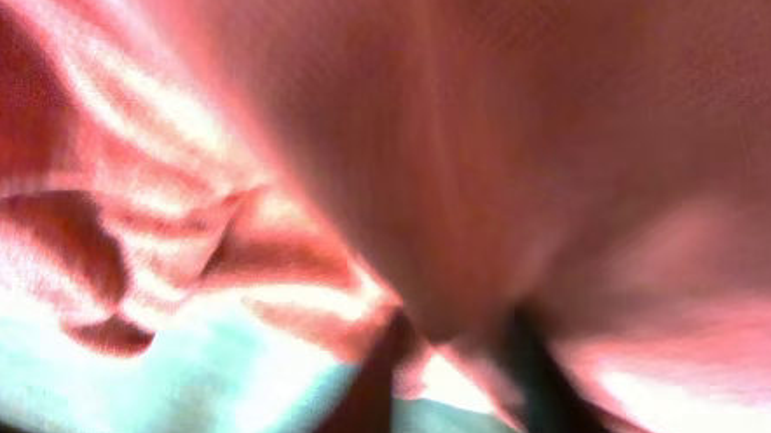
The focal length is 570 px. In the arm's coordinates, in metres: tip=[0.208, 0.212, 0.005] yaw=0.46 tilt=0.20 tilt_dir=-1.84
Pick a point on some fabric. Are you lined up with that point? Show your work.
Fabric: pixel (585, 70)
Spot straight below the gripper: (464, 272)
Offset right in the image ≈ 0.020 m
Offset up in the image ≈ 0.035 m
Image right, in the arm's axes = (cos(yaw), sin(yaw)) = (cos(0.46), sin(0.46)) = (0.896, 0.444)
Image up, in the arm's axes = (-sin(yaw), cos(yaw)) = (-0.444, 0.896)
Move = offset right × image right + offset up × image up = 0.020 × (0.896, 0.444) + 0.035 × (-0.444, 0.896) = (0.002, 0.040) m
Goal = tip + move = (0.208, 0.212) + (0.002, 0.040) = (0.210, 0.252) m
Length of the move = √(0.002² + 0.040²) = 0.040 m
Lined up (within 0.02 m)? 0.040 ≥ 0.02, so no
